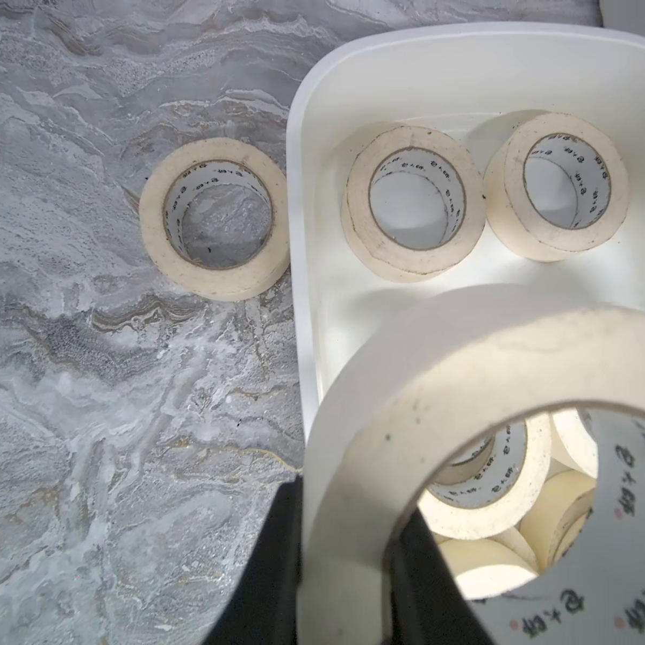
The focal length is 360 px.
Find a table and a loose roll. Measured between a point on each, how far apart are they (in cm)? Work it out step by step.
Table: at (6, 418), depth ≈ 26.6 cm
Loose roll: at (225, 280), depth ≈ 26.2 cm
Gap in the image plane ≈ 18.9 cm
Depth gap = 26.6 - 26.2 = 0.4 cm
Distance = sqrt(gap in the image plane^2 + depth gap^2) = sqrt(18.9^2 + 0.4^2) = 18.9 cm
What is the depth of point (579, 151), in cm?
31.9
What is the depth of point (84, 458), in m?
0.269
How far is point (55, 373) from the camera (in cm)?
27.4
